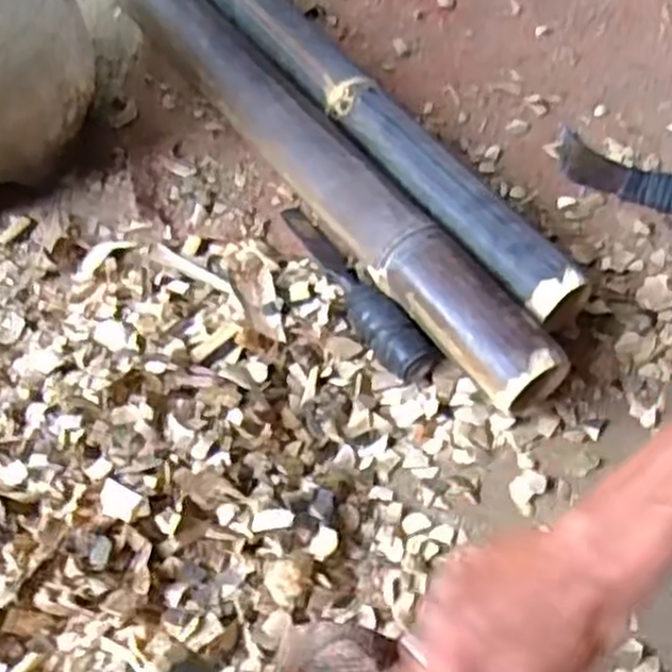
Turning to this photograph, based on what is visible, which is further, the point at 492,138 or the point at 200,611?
the point at 492,138

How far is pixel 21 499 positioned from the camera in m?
0.537

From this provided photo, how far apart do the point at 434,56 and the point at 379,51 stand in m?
0.053

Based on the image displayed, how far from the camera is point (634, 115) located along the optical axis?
0.759 m

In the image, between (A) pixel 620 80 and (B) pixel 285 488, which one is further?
(A) pixel 620 80

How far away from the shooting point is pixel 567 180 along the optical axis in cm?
71.6

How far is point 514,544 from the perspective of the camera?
0.397m

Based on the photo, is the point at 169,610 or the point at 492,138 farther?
the point at 492,138

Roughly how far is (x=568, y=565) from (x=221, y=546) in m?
0.250

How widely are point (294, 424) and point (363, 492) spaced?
0.227 ft

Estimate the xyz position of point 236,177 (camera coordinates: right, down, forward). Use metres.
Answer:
(-0.085, -0.136, 0.738)

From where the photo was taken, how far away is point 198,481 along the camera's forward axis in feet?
1.801

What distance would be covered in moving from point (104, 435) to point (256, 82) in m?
0.328

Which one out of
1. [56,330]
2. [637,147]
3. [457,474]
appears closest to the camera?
[457,474]

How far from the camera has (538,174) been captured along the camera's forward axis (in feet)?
2.372

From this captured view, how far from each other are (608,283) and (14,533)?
47.3cm

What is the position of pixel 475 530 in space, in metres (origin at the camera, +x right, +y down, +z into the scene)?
(0.096, 0.133, 0.568)

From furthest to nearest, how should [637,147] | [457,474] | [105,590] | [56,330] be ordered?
[637,147]
[56,330]
[457,474]
[105,590]

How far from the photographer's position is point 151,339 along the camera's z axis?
0.637 meters

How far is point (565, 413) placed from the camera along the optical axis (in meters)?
0.611

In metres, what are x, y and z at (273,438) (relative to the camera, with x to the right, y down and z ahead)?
(-0.044, 0.073, 0.592)

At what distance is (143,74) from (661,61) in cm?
48.7

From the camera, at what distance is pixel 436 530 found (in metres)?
0.568
